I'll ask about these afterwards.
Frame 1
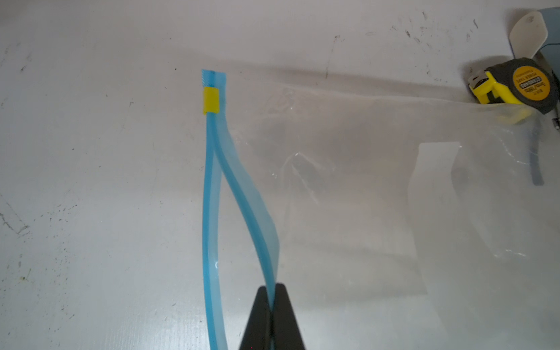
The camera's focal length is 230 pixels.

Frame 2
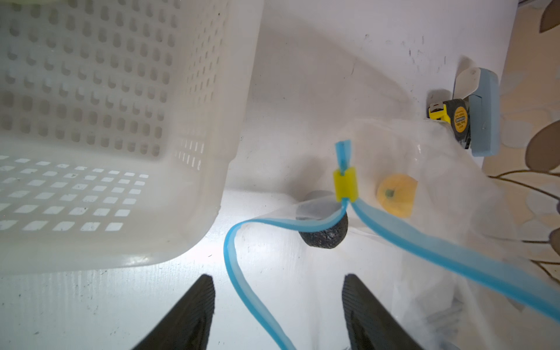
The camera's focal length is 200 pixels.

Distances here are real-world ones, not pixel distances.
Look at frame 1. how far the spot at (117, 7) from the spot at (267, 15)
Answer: 18.3 centimeters
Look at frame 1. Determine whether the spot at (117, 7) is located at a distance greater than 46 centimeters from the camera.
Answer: no
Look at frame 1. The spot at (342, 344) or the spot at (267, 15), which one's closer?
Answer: the spot at (342, 344)
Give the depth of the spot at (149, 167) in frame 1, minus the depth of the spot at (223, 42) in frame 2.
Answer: 12.9 centimeters
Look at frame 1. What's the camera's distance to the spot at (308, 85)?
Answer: 27.2 centimeters
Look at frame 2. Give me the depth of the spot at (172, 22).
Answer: 18.0 centimeters
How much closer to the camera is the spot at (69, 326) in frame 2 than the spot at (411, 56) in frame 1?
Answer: 10.9 centimeters
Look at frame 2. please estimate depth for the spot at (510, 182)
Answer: 46.8 centimeters
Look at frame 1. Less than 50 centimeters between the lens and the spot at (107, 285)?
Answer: yes
